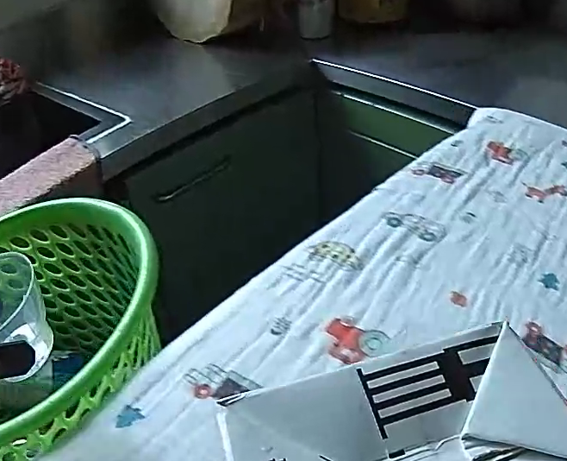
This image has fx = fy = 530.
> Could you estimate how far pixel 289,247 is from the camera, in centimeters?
About 92.5 centimeters.
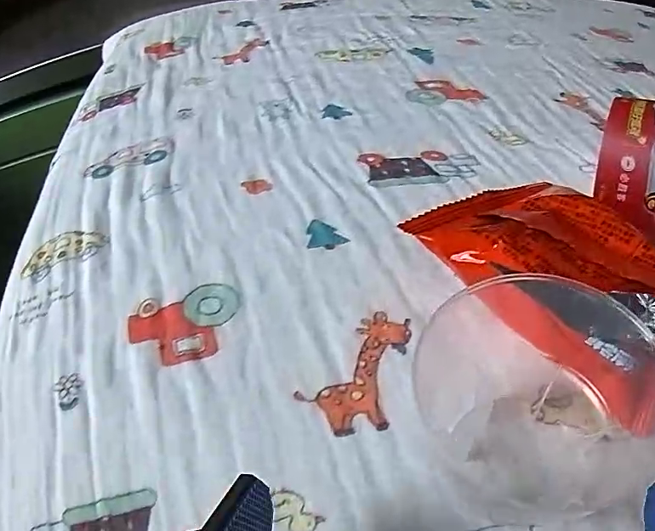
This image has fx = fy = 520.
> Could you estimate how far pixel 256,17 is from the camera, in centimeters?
About 42.2 centimeters.
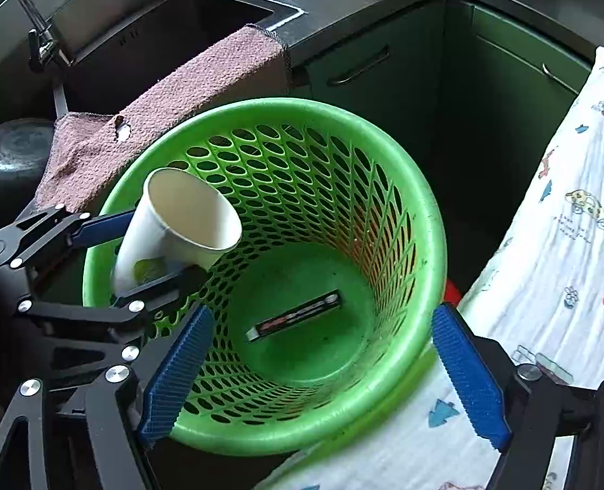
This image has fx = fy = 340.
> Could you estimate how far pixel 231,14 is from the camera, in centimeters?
About 47.8 centimeters.
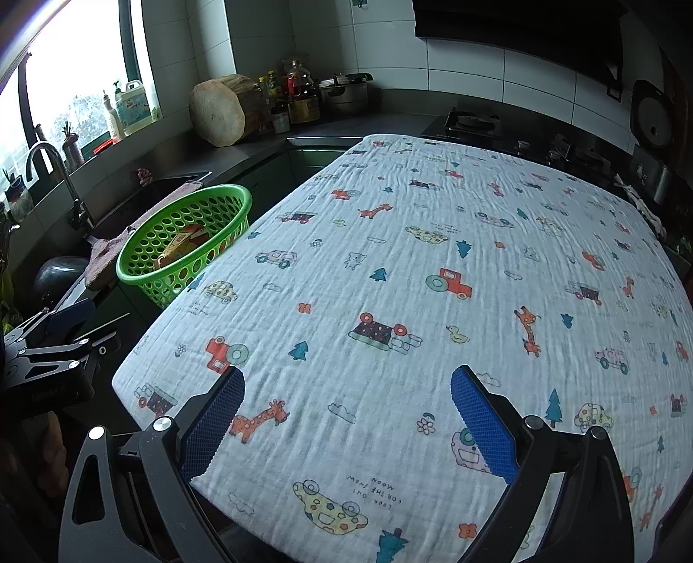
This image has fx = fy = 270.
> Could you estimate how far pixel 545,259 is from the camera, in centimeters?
About 25.0 centimeters.
